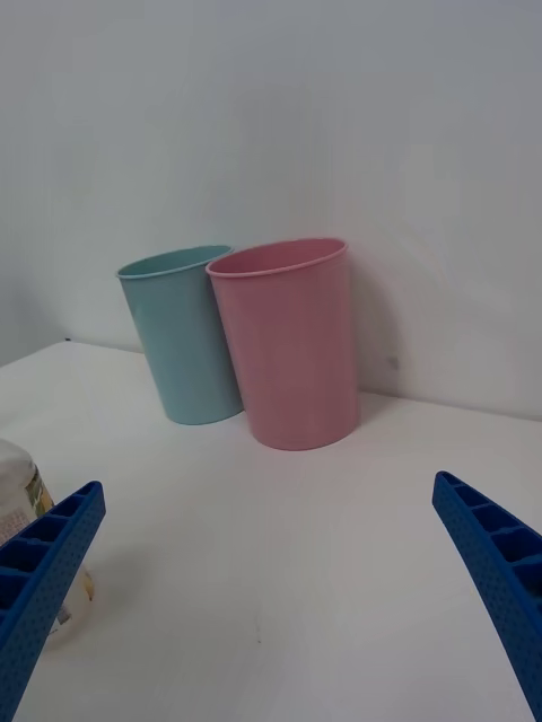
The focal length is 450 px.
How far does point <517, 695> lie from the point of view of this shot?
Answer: approx. 10.5 in
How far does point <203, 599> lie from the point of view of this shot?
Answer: approx. 14.5 in
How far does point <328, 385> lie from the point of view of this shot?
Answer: approx. 19.7 in
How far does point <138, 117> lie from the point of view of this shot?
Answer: approx. 26.1 in
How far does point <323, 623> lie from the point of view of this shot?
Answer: approx. 13.0 in
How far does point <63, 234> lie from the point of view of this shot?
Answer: approx. 36.4 in
